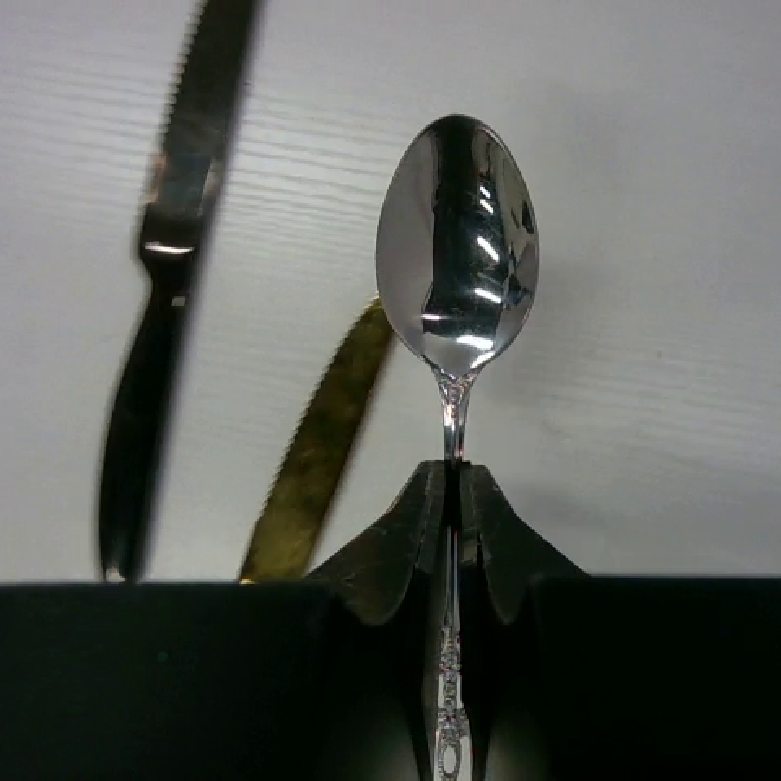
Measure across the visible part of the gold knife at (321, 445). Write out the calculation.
Physical span ≈ 1.8 cm
Edge pixels: (294, 434), (348, 456)
Span in pixels = √((348 − 294)² + (456 − 434)²) = 58 px
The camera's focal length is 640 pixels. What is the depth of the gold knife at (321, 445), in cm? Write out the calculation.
Depth = focal length × physical span ÷ span in pixels = 640 × 1.8 ÷ 58 = 19.9 cm
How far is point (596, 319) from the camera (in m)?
0.19
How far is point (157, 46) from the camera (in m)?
0.19
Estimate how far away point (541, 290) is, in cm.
19.0
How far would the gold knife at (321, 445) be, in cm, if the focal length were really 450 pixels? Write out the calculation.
Depth = focal length × physical span ÷ span in pixels = 450 × 1.8 ÷ 58 = 14.0 cm
